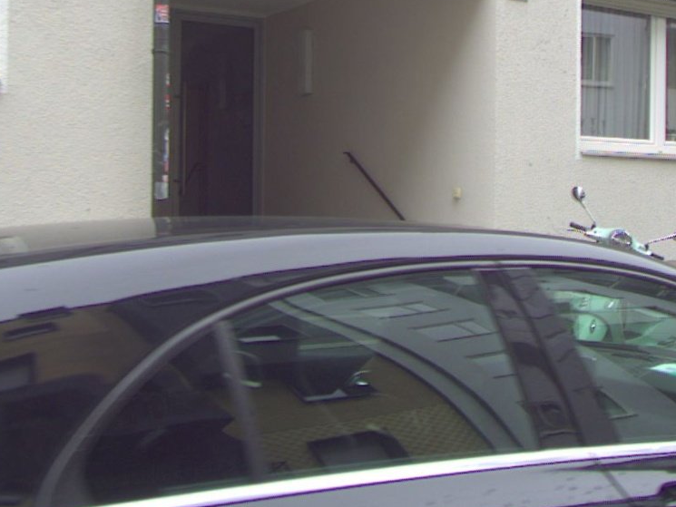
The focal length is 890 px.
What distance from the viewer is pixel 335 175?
893cm

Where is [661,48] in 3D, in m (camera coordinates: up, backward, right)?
(1.96, -8.87, 3.20)

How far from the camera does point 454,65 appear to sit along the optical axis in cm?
731

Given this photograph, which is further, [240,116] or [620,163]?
[240,116]

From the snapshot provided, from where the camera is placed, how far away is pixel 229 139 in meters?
11.0

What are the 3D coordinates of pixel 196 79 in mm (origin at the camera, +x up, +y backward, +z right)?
(2302, -12077, -1942)

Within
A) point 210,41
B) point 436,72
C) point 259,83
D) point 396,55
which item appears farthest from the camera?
point 210,41

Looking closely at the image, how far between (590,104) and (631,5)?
35.9 inches

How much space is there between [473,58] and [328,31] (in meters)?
2.33

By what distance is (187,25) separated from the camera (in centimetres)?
1144

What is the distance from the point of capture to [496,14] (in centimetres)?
700

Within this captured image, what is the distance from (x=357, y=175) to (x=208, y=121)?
3636 mm

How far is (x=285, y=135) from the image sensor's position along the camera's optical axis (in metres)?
9.89

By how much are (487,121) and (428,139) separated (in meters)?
0.73

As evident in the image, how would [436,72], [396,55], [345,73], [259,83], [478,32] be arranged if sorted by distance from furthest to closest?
[259,83] → [345,73] → [396,55] → [436,72] → [478,32]

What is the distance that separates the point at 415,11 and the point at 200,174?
17.0 ft

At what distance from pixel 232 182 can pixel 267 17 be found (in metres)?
2.10

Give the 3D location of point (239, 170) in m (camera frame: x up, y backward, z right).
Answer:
(0.97, -10.89, -1.22)

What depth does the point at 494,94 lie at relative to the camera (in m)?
6.98

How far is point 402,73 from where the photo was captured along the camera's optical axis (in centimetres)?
789

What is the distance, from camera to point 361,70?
8437 mm

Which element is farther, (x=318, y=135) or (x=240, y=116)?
(x=240, y=116)

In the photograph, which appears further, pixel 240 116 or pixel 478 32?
pixel 240 116
